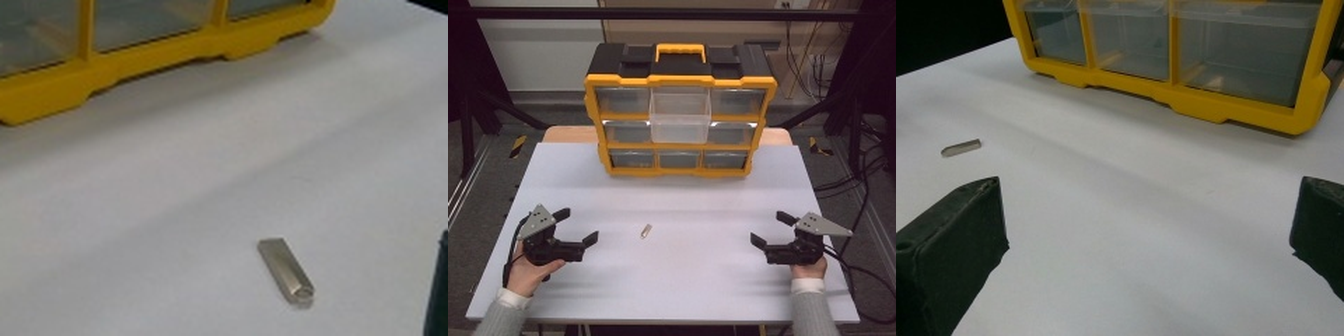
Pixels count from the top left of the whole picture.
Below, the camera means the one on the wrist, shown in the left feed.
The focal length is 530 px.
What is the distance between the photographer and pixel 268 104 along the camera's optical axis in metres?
0.38

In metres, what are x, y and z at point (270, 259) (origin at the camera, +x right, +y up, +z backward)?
(0.020, -0.041, -0.249)

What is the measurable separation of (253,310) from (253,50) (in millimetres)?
265

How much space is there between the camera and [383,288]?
25.4 cm

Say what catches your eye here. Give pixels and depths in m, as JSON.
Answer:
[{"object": "pin", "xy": [287, 271], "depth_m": 0.244}]

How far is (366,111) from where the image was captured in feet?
1.31

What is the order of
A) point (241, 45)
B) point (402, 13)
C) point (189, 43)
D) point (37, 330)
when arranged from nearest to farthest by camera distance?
point (37, 330), point (189, 43), point (241, 45), point (402, 13)

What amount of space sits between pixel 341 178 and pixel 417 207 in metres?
0.04

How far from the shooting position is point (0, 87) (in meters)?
0.28

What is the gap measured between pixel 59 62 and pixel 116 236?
132 millimetres

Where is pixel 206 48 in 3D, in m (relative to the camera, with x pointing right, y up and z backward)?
(-0.014, 0.087, -0.402)

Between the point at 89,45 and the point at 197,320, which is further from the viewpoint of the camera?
the point at 89,45

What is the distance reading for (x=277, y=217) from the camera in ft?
0.92

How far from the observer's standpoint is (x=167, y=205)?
0.27 m

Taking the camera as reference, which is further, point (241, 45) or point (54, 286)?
point (241, 45)

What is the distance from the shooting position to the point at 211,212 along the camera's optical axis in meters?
0.27

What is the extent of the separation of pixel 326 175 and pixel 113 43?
15.5cm

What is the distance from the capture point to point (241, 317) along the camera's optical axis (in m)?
0.22
